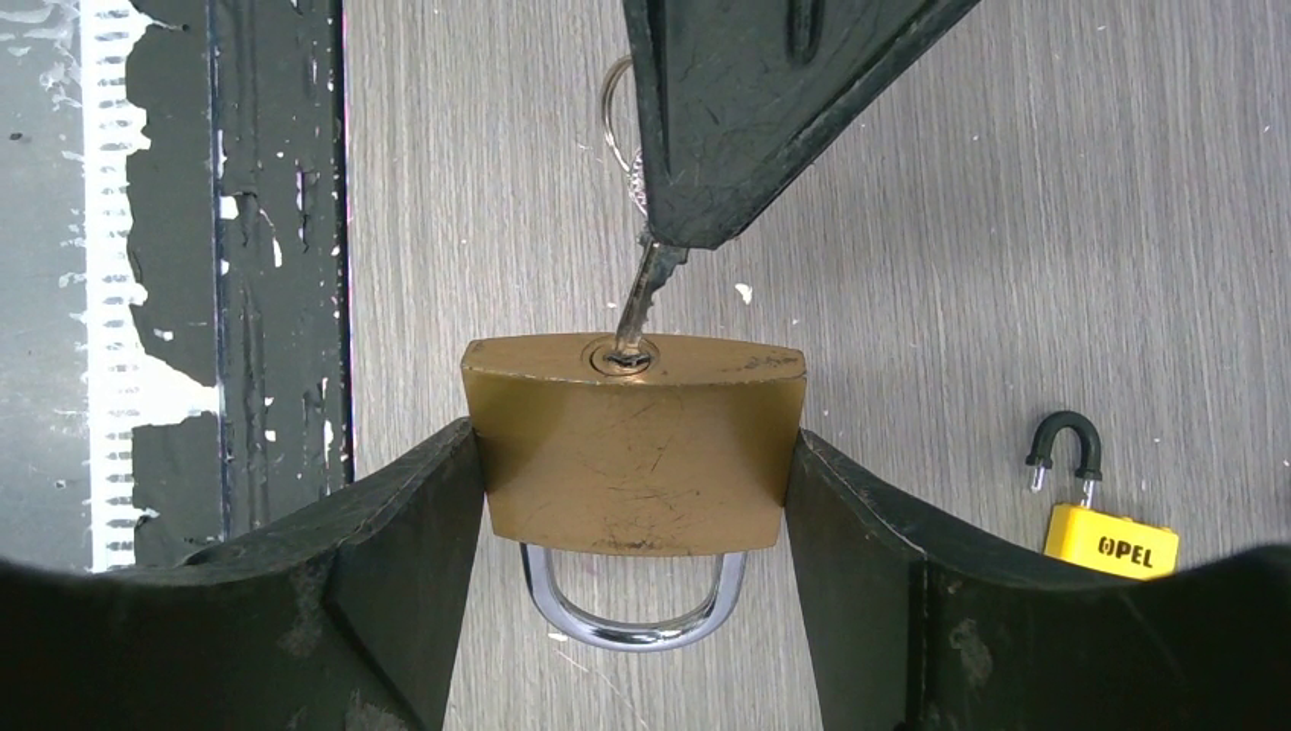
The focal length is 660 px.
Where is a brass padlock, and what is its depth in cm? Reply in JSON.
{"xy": [638, 453], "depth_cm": 13.1}
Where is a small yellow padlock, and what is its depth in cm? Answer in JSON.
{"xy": [1099, 541], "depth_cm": 27.8}
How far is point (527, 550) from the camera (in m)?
0.159
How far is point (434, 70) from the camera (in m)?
0.320
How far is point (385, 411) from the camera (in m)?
0.317
